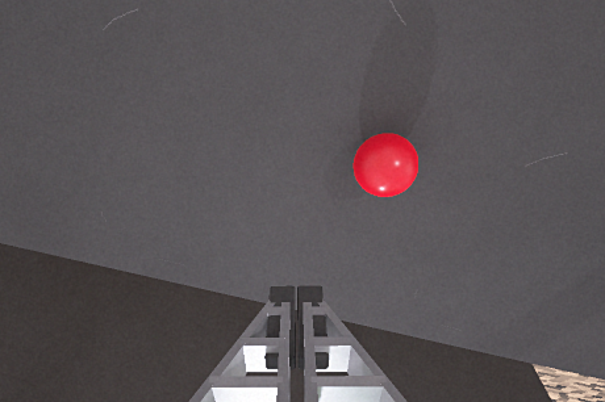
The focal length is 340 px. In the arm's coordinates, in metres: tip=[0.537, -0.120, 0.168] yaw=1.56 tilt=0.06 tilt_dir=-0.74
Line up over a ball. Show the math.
Ball: at (386, 164)
Spot straight below the gripper: (302, 142)
Gap right in the image ≈ 0.052 m
Gap up in the image ≈ 0.004 m
Image right, in the arm's axes = (cos(yaw), sin(yaw)) = (cos(1.56), sin(1.56)) = (0.011, 1.000)
Image up, in the arm's axes = (-sin(yaw), cos(yaw)) = (-1.000, 0.011)
Move = gap right × image right + gap up × image up = 0.052 × (0.011, 1.000) + 0.004 × (-1.000, 0.011) = (-0.003, 0.052) m
Target = tip + move = (0.537, -0.120) + (-0.003, 0.052) = (0.534, -0.068) m
Distance to move = √((-0.003)² + 0.052²) = 0.052 m
Lined up to begin with (within 0.02 m)? 0.052 ≥ 0.02, so no
